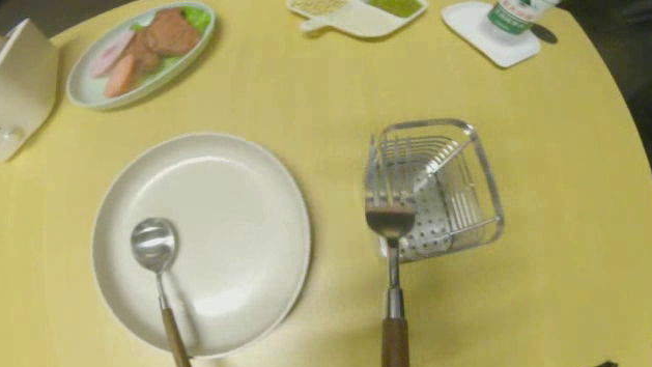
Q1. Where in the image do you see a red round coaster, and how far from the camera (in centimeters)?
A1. can't see any red round coaster

Q2. farther from camera: pixel 590,214 or the white coaster near 482,33?
A2. the white coaster near 482,33

Q3. Locate the table and estimate the distance from the camera (centimeters).
A3. 519,312, 27.2 centimeters

